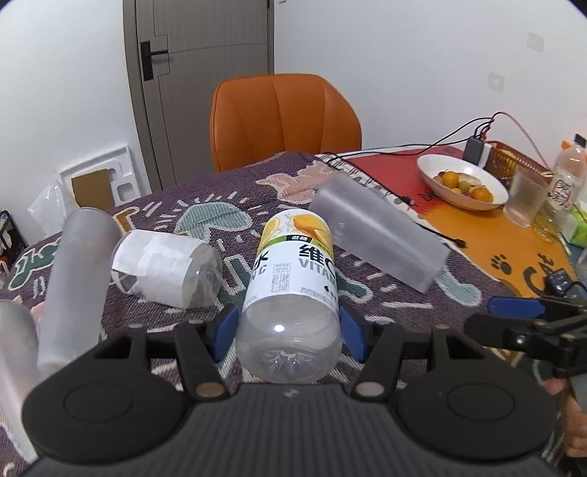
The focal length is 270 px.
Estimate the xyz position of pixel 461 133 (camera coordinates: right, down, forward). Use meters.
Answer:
(0.548, -0.357, 0.698)

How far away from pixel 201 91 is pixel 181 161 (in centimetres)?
44.6

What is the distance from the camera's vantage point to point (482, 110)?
1.955 feet

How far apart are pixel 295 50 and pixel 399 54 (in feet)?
2.314

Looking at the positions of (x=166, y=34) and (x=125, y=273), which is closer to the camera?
(x=125, y=273)

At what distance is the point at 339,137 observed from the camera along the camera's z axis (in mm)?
777

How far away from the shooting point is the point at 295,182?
1.454 ft

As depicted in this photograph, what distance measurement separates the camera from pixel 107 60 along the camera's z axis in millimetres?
939

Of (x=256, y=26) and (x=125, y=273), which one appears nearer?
(x=125, y=273)

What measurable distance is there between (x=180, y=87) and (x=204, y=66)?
0.184 metres

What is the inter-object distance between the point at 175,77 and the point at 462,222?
1521 millimetres

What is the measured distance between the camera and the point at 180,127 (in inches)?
55.21

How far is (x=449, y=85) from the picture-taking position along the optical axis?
65.5 centimetres

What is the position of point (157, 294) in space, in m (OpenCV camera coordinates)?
(-0.125, 0.046, 0.232)

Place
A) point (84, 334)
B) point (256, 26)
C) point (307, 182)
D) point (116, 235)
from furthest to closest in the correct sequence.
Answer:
1. point (256, 26)
2. point (307, 182)
3. point (116, 235)
4. point (84, 334)

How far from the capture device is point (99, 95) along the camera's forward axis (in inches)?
40.55

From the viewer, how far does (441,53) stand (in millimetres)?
618

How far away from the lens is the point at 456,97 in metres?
0.653

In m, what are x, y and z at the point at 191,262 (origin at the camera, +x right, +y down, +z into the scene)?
(-0.086, 0.015, 0.224)

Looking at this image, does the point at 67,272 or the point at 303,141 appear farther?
the point at 303,141

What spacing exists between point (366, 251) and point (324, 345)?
0.605 feet

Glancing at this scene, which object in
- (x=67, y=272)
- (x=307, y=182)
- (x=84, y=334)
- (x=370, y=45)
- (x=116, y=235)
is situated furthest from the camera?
(x=370, y=45)

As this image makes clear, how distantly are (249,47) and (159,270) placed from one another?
1627mm
